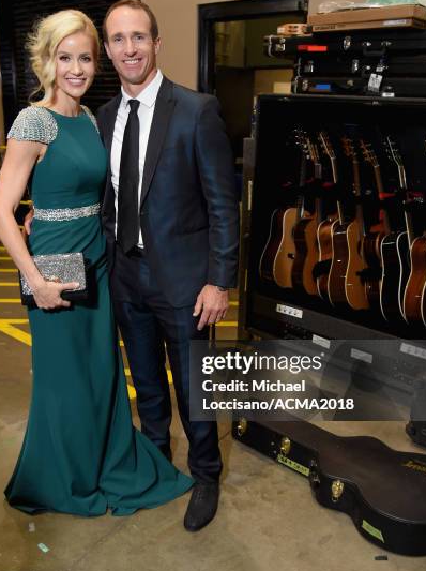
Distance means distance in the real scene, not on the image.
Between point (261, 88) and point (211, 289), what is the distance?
5466mm

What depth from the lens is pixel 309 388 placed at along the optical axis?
2.93 meters

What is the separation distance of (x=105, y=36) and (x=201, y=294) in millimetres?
907

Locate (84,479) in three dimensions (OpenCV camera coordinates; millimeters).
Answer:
(-488, 733, 2037)

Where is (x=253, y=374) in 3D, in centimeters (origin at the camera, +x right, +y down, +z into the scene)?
(22, 50, 299)

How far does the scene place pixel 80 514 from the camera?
2.05 m

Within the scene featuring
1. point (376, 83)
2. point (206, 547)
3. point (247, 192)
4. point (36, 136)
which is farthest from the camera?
point (247, 192)

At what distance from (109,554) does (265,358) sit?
4.88 feet

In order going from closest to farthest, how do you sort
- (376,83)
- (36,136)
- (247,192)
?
(36,136) < (376,83) < (247,192)

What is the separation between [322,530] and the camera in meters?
2.02

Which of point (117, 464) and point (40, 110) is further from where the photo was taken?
point (117, 464)

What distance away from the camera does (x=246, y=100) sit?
624 centimetres

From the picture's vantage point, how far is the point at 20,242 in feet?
5.49

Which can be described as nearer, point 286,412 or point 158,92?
point 158,92

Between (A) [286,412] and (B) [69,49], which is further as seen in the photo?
(A) [286,412]

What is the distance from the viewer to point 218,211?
5.77ft

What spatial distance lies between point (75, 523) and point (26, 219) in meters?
1.15

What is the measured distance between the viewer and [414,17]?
2.14 m

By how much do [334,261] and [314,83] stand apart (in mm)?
892

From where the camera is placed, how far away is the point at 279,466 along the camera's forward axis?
2386mm

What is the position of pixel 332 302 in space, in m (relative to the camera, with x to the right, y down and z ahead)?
(0.63, 0.09, 2.82)

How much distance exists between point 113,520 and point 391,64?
2.18m

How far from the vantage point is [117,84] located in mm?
5907
